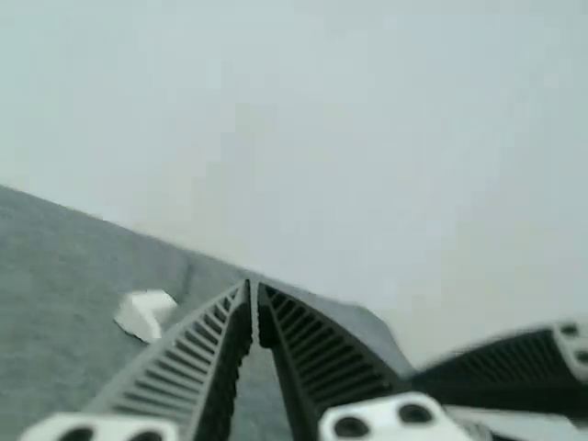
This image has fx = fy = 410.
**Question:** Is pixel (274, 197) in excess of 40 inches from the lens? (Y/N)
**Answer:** N

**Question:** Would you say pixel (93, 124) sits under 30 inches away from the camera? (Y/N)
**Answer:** Y

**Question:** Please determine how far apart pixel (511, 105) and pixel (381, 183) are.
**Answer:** Approximately 8 inches.

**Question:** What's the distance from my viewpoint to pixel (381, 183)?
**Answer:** That's 22 inches.

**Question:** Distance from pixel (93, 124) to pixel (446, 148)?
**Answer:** About 17 inches.

